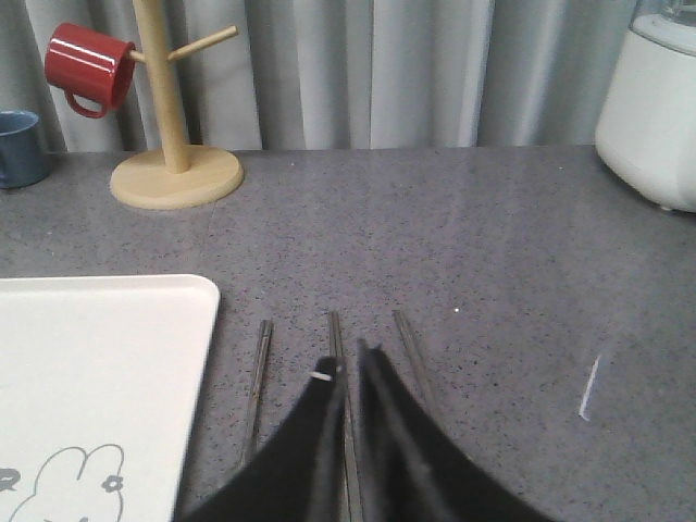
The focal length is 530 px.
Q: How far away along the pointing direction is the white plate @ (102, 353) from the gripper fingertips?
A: 0.246 m
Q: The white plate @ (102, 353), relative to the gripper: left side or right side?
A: left
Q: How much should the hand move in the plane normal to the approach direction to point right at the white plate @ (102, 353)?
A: 0.183 m left and 0.142 m down
